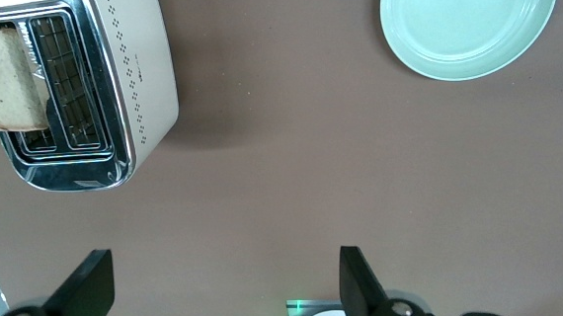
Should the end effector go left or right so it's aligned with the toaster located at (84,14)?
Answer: left
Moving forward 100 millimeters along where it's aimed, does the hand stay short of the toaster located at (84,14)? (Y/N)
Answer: Y
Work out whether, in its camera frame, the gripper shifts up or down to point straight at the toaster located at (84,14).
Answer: up
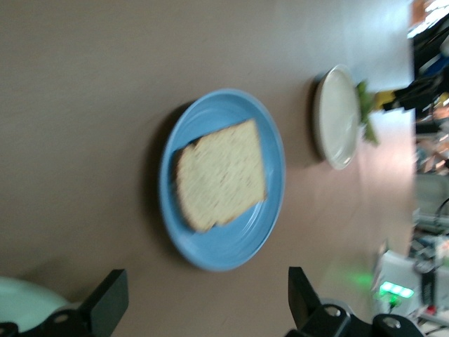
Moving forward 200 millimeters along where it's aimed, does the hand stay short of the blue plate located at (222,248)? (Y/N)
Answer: N
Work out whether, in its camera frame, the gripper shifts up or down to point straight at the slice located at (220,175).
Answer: up
